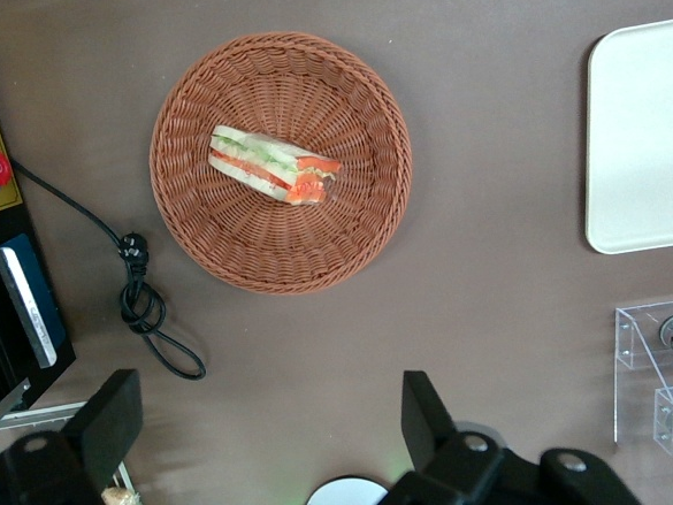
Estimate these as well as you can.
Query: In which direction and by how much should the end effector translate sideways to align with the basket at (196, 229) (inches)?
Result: Left: 5 in.
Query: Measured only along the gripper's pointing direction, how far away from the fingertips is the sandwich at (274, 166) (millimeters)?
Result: 293 mm.
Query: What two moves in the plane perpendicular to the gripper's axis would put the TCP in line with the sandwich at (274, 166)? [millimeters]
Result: Left: 19 mm, then up: 73 mm.
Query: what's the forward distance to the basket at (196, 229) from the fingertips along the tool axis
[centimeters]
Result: 38 cm.
